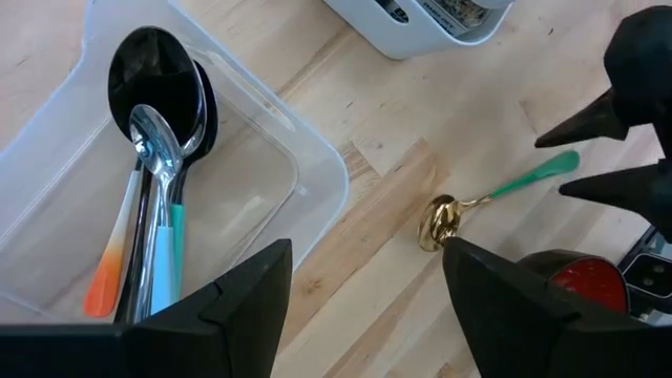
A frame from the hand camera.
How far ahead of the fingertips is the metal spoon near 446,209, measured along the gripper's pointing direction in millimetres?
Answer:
about 167 millimeters
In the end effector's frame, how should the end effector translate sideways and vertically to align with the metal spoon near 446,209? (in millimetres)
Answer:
80 millimeters to the right and 56 millimeters down
